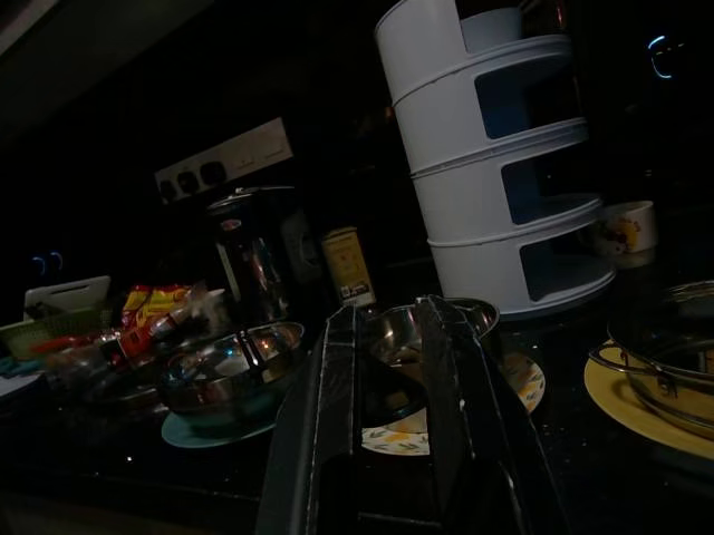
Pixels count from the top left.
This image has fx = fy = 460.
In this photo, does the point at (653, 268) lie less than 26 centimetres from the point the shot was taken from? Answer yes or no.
No.
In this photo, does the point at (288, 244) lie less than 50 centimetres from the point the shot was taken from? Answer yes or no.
No.
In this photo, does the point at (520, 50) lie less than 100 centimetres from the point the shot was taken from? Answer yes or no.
Yes.
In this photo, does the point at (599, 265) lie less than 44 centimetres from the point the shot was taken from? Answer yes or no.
No.
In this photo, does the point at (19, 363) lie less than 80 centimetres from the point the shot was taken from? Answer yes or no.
No.
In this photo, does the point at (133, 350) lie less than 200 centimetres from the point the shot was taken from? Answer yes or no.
Yes.
